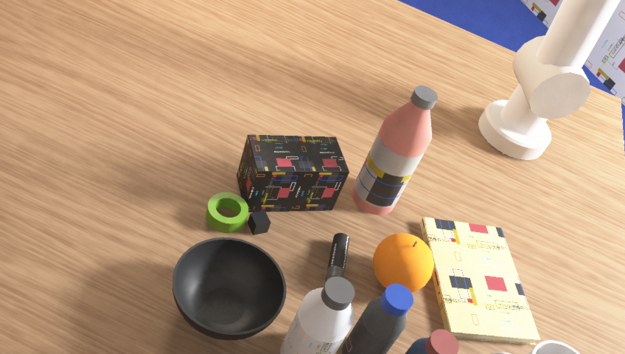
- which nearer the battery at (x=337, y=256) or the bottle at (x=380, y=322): the bottle
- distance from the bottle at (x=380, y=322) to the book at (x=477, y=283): 233 millimetres
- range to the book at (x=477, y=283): 802 millimetres
